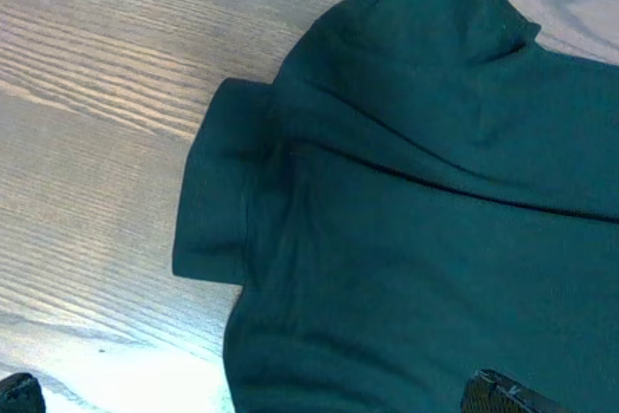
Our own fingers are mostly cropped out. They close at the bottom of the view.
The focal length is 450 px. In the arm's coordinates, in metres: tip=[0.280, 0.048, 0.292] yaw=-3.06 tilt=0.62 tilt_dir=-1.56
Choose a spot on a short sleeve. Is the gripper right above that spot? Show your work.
Short sleeve: at (216, 194)
Spot straight below the gripper: (235, 328)
Gap right in the picture: about -0.018 m
Gap up in the picture: about 0.119 m
Picture right, in the arm's axes = (cos(yaw), sin(yaw)) = (cos(-3.06), sin(-3.06)) = (-0.997, -0.082)
Picture up, in the arm's axes = (-sin(yaw), cos(yaw)) = (0.082, -0.997)
Move = gap right * picture right + gap up * picture up = -0.018 * (-0.997, -0.082) + 0.119 * (0.082, -0.997) = (0.028, -0.117) m
New position = tip + move = (0.280, 0.048) + (0.028, -0.117) = (0.308, -0.069) m
Length of the move = sqrt(0.028^2 + (-0.117)^2) = 0.120 m
Lined up (within 0.02 m)? 0.120 >= 0.02, so no
